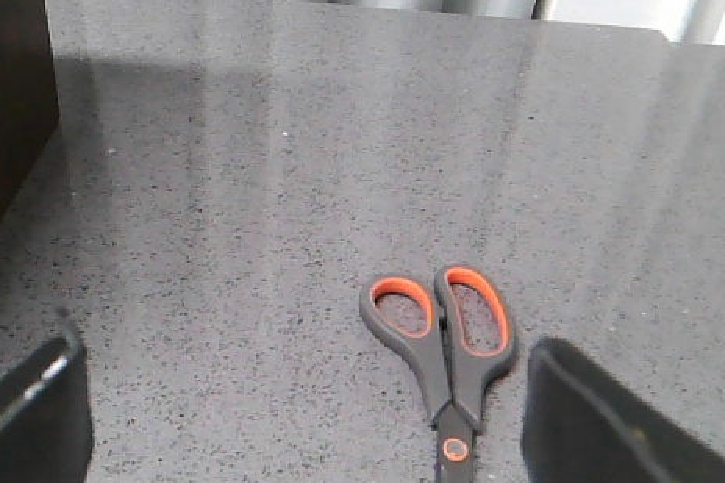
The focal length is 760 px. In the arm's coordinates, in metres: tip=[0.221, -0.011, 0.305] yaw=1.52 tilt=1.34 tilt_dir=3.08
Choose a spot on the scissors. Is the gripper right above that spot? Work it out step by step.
Scissors: pixel (453, 369)
Where the gripper would land: below the image
Gap right in the image ≈ 0.068 m
Gap up in the image ≈ 0.172 m
Image right, in the arm's axes = (cos(yaw), sin(yaw)) = (cos(1.52), sin(1.52)) = (0.051, 0.999)
Image up, in the arm's axes = (-sin(yaw), cos(yaw)) = (-0.999, 0.051)
Move = gap right × image right + gap up × image up = 0.068 × (0.051, 0.999) + 0.172 × (-0.999, 0.051) = (-0.168, 0.077) m
Goal = tip + move = (0.221, -0.011) + (-0.168, 0.077) = (0.053, 0.066) m
Length of the move = √((-0.168)² + 0.077²) = 0.185 m
Lined up (within 0.02 m)? 0.185 ≥ 0.02, so no
